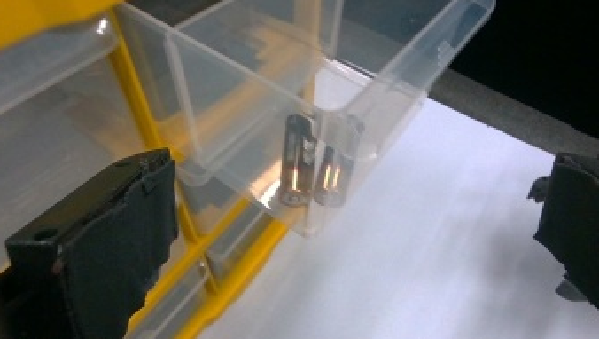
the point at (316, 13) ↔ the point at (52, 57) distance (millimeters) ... 124
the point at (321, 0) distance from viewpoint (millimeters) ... 196
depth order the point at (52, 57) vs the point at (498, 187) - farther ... point at (498, 187)
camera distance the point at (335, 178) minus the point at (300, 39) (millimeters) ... -60
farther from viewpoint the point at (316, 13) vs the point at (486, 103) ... point at (486, 103)
